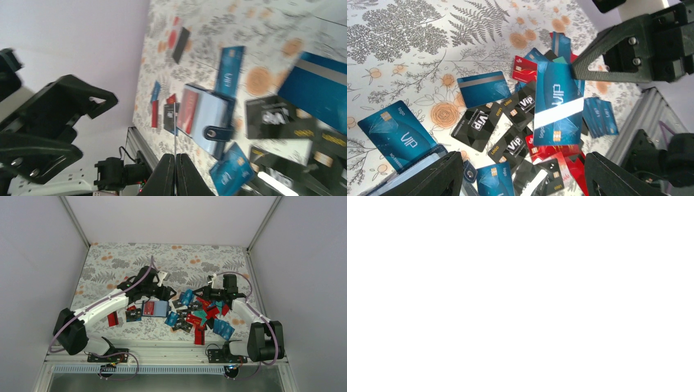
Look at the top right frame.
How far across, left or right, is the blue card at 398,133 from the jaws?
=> 0.164 metres left
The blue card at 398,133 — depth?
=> 0.229 metres
